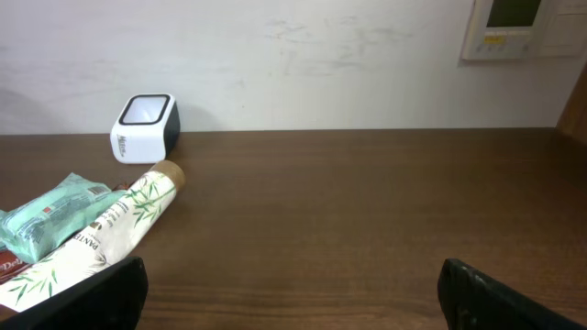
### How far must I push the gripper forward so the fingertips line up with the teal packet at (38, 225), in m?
0.161

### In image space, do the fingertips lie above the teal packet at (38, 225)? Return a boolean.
False

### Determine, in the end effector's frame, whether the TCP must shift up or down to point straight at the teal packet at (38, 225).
down

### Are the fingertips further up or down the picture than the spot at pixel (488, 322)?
Up

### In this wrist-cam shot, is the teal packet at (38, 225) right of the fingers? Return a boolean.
False

